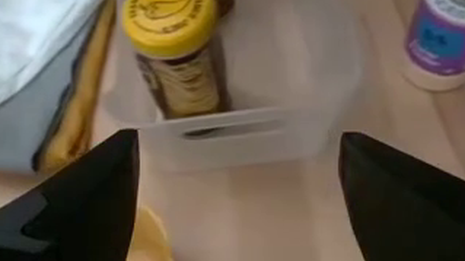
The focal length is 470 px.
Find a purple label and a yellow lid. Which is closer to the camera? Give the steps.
Purple label: pixel (448, 44), depth ≈ 27.7 cm
Yellow lid: pixel (169, 8), depth ≈ 23.9 cm
Depths: 23.9 < 27.7
Closer to the camera: yellow lid
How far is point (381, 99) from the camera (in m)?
0.32
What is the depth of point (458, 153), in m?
0.29
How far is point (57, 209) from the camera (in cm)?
6.7
